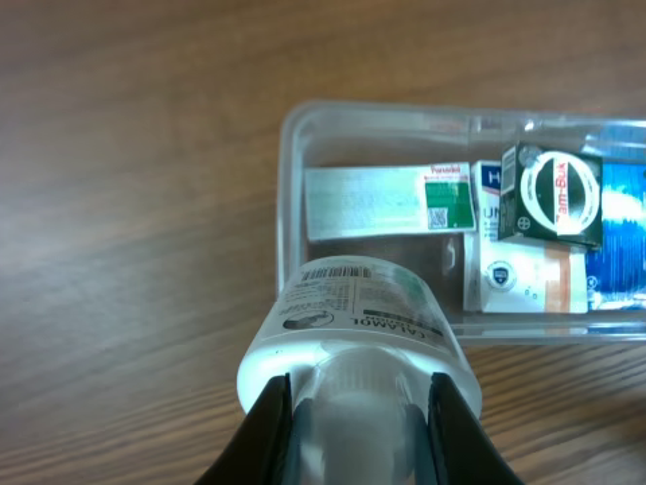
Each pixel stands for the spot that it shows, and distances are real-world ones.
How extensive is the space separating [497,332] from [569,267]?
7.0cm

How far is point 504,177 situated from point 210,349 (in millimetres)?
242

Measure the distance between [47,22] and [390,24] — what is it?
25.8cm

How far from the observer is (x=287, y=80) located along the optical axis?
34.3cm

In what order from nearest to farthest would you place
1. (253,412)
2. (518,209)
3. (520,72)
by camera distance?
(253,412) → (518,209) → (520,72)

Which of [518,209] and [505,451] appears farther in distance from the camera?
[505,451]

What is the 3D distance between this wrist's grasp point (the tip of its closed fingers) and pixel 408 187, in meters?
0.227

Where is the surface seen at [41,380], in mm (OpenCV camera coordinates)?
(-196, 96, 321)

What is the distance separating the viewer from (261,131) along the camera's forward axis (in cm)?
33.9

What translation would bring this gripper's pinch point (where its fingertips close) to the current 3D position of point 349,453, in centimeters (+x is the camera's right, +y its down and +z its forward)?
(-0.4, 0.2, -2.0)

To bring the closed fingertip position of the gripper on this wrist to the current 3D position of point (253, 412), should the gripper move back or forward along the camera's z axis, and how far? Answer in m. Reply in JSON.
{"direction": "back", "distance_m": 0.019}

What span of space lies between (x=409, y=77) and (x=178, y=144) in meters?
0.187

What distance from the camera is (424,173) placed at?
30.6 cm

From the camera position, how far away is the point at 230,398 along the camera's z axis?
324 mm

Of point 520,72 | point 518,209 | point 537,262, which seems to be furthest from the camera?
point 520,72

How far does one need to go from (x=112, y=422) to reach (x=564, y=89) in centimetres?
43.5

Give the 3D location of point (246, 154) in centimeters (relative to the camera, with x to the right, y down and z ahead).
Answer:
(-5.7, -6.7, 33.8)

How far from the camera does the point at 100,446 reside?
1.046 feet

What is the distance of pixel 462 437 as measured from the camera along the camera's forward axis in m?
0.064

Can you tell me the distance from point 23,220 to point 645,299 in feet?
1.492

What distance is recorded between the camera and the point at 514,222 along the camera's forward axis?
0.267 metres

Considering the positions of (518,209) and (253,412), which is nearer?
(253,412)

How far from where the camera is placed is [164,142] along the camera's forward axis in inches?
13.26

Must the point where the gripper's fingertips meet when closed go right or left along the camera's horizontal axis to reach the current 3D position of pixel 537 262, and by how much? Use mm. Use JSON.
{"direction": "right", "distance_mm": 140}

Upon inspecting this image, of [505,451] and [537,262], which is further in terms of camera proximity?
[505,451]

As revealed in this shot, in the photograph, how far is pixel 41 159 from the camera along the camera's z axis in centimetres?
33.4

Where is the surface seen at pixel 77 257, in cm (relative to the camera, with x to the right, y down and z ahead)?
(-17.5, 1.1, 32.9)
